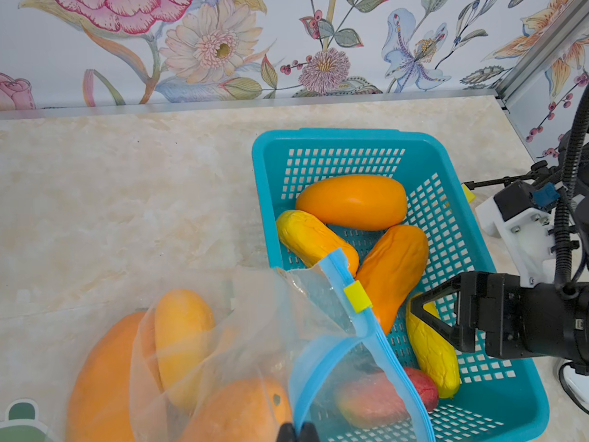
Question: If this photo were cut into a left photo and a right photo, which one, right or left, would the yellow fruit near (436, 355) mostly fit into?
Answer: right

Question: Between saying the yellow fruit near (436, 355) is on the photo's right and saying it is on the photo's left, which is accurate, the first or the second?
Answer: the first

